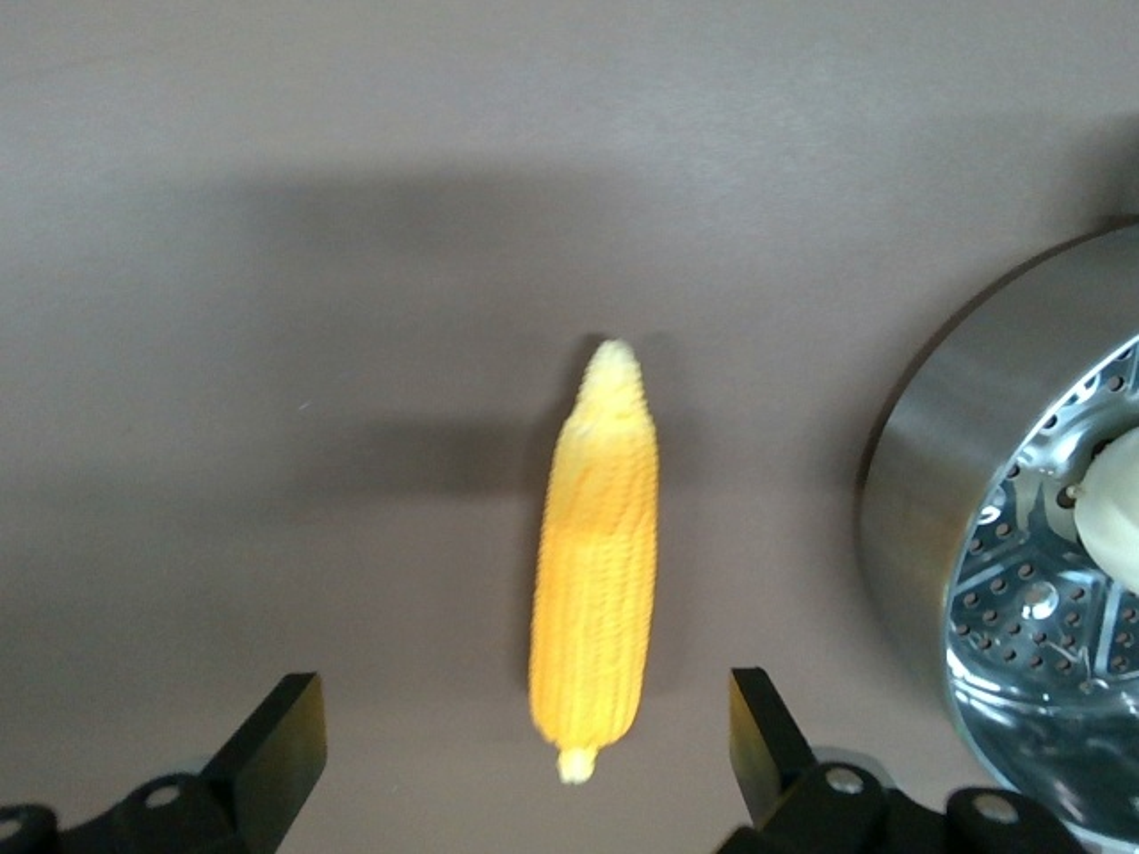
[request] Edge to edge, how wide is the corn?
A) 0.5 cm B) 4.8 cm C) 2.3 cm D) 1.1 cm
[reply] B
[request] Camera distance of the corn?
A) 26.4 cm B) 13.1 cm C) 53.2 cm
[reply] A
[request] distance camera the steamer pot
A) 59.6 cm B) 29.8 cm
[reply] B
